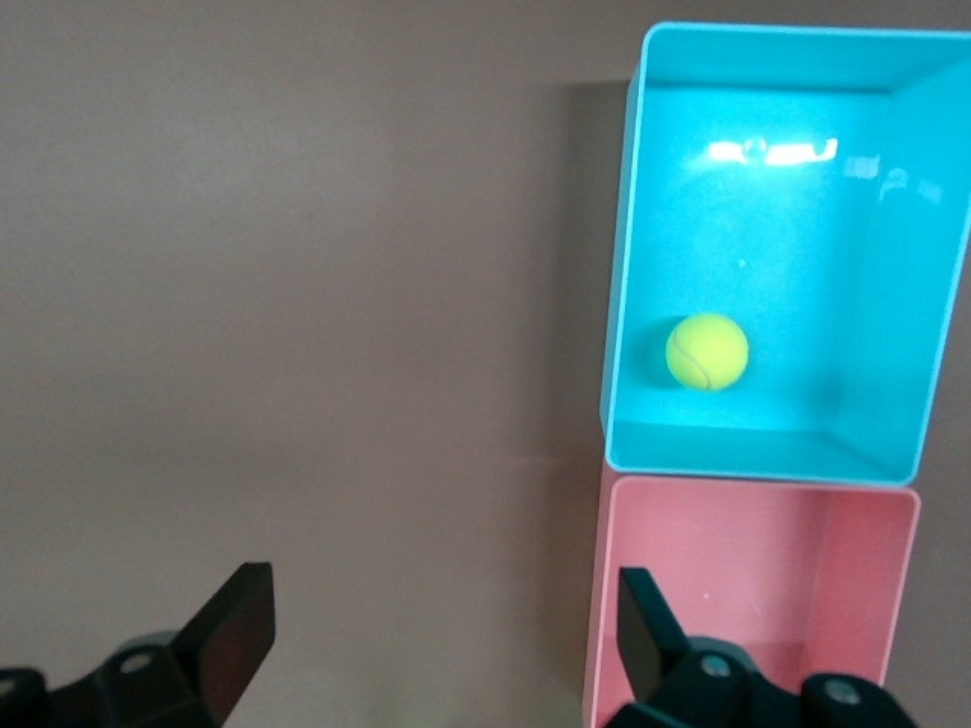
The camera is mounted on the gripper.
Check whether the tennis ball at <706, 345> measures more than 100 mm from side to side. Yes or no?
No

